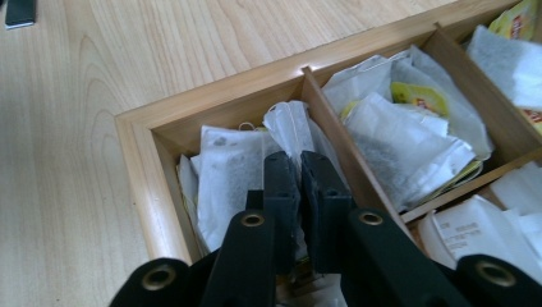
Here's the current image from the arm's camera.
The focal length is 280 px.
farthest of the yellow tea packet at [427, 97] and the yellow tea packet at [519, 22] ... The yellow tea packet at [519, 22]
